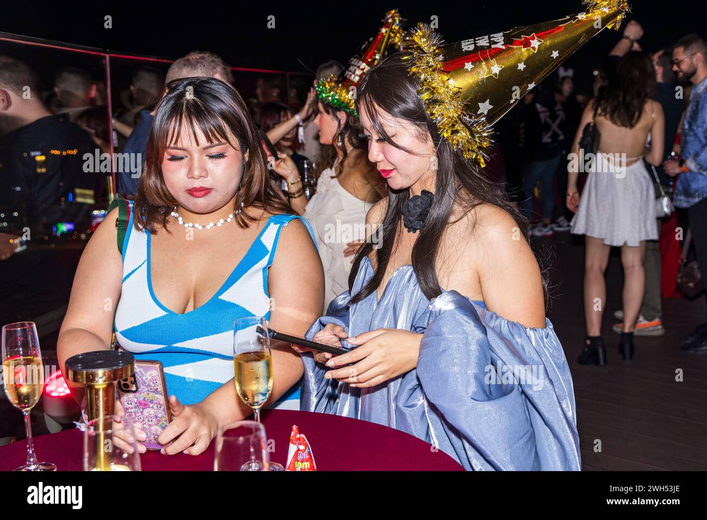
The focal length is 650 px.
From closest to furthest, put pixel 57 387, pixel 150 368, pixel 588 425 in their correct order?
pixel 150 368, pixel 57 387, pixel 588 425

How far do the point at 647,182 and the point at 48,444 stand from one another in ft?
13.5

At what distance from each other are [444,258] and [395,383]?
36 cm

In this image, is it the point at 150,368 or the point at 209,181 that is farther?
the point at 209,181

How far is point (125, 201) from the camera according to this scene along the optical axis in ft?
6.40

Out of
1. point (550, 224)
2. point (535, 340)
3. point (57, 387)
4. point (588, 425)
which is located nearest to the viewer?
point (535, 340)

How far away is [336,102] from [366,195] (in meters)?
0.51

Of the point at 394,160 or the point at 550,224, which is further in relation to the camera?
the point at 550,224

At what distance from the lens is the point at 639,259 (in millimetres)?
4406

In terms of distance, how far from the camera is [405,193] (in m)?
2.02

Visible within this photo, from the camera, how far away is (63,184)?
3.97 meters

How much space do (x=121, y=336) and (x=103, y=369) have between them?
2.33ft

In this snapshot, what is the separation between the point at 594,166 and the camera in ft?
14.5

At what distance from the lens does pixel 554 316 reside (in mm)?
5469

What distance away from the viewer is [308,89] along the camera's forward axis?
751cm

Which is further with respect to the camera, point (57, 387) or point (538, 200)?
point (538, 200)

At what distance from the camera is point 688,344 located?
4.52m

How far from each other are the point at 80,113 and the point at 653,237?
3978mm

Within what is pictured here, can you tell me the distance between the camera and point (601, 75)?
4562mm

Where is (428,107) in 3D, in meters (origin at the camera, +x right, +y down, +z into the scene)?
(0.20, -0.40, 1.70)

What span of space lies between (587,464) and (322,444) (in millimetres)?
2046

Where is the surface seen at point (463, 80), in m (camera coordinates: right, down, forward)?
(0.30, -0.49, 1.76)

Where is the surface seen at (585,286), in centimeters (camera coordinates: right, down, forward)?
(156, 18, 438)
